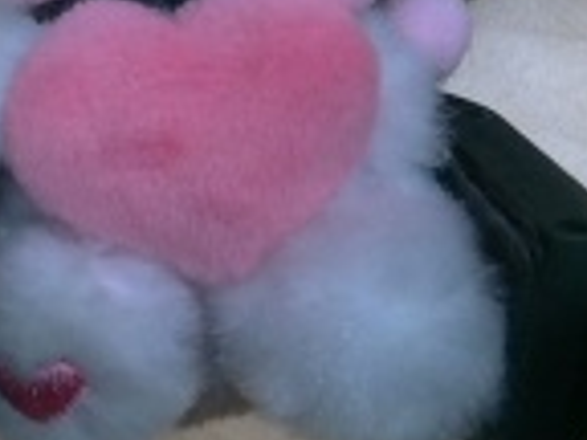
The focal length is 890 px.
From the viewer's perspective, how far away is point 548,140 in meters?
0.20

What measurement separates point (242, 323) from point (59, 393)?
15 mm

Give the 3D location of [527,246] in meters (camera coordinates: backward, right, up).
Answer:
(-0.079, 0.019, -0.002)

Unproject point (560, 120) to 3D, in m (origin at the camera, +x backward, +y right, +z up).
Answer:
(-0.202, 0.056, 0.022)

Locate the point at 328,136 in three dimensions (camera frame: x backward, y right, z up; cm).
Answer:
(-6.5, 0.2, 0.6)

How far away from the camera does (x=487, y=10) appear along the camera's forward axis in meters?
0.20

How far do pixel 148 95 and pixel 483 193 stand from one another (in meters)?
0.04

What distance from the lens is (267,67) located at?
2.45 inches

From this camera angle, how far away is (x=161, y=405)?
0.07m

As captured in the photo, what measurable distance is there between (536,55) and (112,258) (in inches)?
6.14

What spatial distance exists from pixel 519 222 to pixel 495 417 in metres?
0.02

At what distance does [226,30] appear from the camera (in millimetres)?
62

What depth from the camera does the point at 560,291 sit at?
78 millimetres

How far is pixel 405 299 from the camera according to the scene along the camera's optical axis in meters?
0.07

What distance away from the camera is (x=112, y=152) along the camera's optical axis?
6.1cm

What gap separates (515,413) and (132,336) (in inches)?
1.40

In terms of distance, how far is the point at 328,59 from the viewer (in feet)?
0.21
